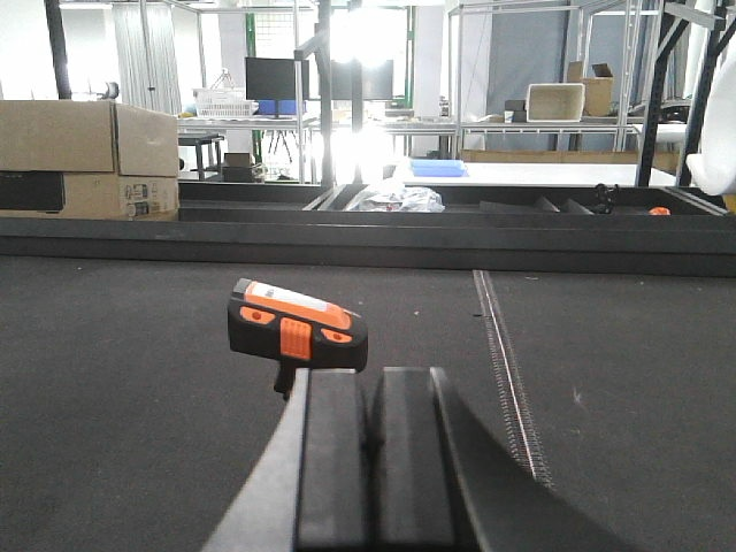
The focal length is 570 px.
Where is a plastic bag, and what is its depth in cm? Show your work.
Pixel: (386, 196)
Edge pixels: (356, 195), (441, 197)
Size in pixels = √((441 - 356)² + (197 - 195)²) = 85 px
Actual size ≈ 27.6 cm
Depth = focal length × actual size / size in pixels = 570 × 27.6 / 85 = 185.1 cm
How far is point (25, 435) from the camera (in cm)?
56.0
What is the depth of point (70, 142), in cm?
107.7
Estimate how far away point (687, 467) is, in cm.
50.6
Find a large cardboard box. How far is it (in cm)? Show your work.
Pixel: (108, 154)
Edge pixels: (89, 102), (89, 217)
Size in pixels = 217 - 102 = 115 px
Actual size ≈ 21.7 cm
Depth = focal length × actual size / size in pixels = 570 × 21.7 / 115 = 107.6 cm
